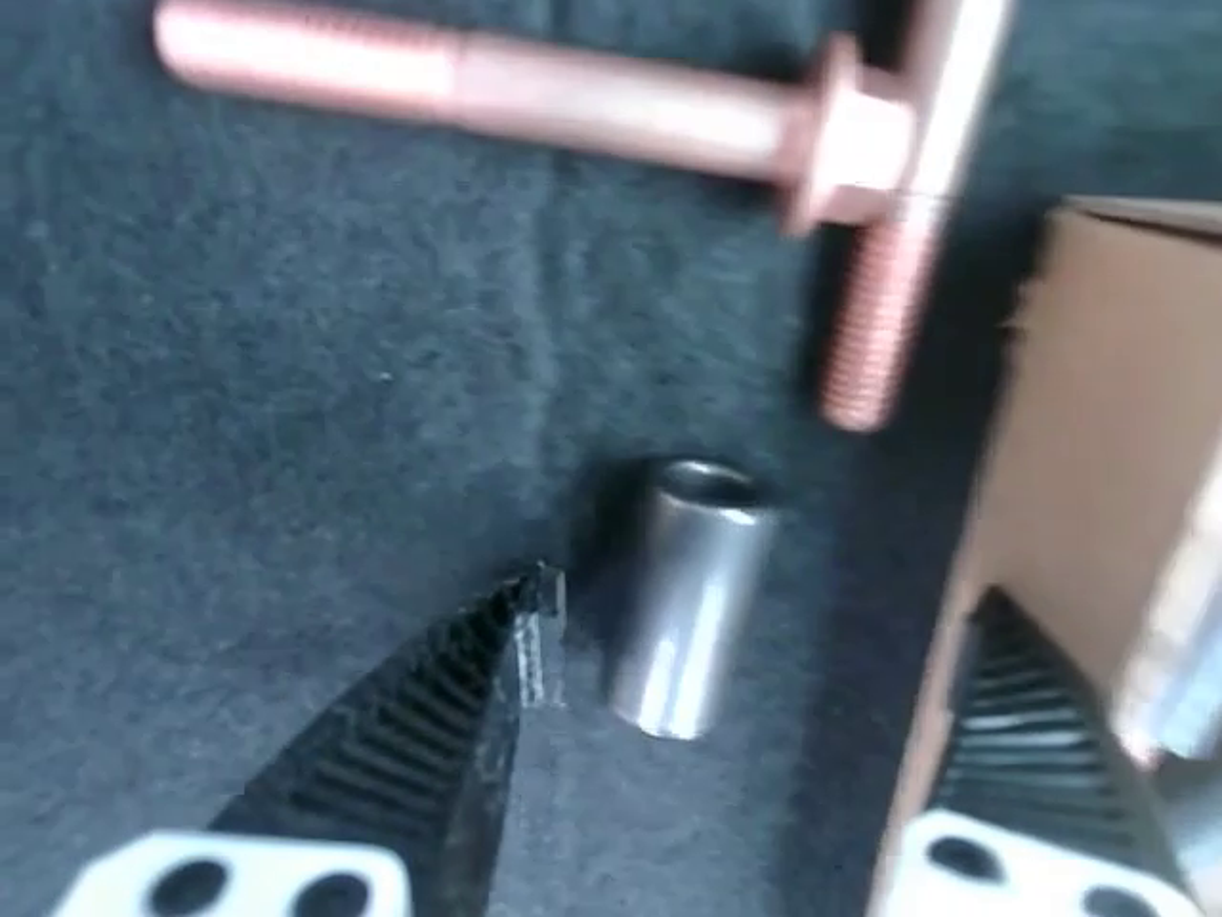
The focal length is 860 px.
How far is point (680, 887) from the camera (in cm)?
16.1
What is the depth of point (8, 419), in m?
0.111
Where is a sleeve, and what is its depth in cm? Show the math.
Pixel: (690, 593)
Edges: (637, 728), (721, 464)
Size in the image = √((721 − 637)² + (728 − 464)²) = 277 px
Actual size ≈ 4.1 cm
Distance from the camera = focal length × actual size ÷ size in the image = 860 × 4.1 ÷ 277 = 12.7 cm
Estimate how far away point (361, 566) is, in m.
0.125
